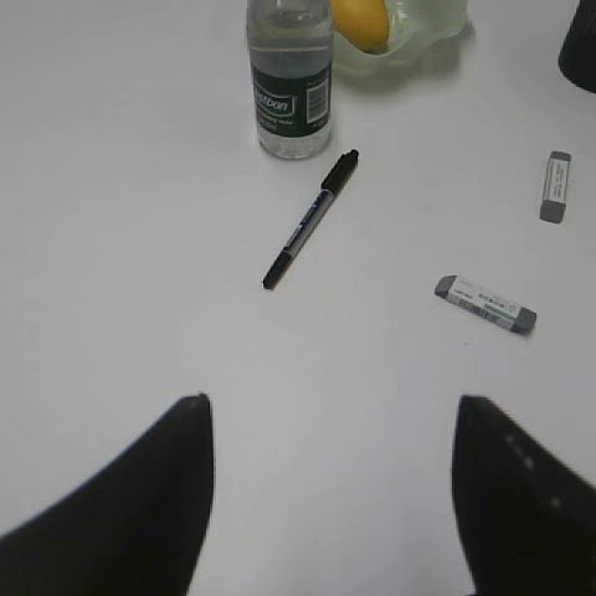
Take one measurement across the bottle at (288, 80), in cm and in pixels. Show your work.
True size ≈ 5.6 cm
Opposite edges: (252, 80), (332, 80)
Size in pixels = 332 - 252 = 80 px
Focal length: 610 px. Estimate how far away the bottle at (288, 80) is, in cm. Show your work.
Distance = focal length * true size / size in pixels = 610 * 5.6 / 80 = 42.7 cm
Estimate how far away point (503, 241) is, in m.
0.435
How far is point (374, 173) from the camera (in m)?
0.472
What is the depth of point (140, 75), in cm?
53.6
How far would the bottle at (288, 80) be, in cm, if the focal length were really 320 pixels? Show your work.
Distance = focal length * true size / size in pixels = 320 * 5.6 / 80 = 22.4 cm
